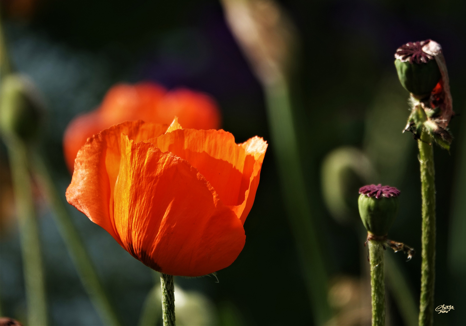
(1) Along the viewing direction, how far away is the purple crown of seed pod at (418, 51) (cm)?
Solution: 40.1
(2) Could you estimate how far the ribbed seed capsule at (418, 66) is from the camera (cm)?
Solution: 39.2
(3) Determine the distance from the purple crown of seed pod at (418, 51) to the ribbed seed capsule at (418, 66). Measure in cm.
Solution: 1.2
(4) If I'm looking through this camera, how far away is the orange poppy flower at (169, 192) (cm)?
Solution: 42.1
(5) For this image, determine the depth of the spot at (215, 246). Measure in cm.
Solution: 42.1
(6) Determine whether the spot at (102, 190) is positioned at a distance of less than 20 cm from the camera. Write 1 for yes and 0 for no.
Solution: 0
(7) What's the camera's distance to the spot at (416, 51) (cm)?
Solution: 40.1
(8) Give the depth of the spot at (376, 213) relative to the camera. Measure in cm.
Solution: 39.8
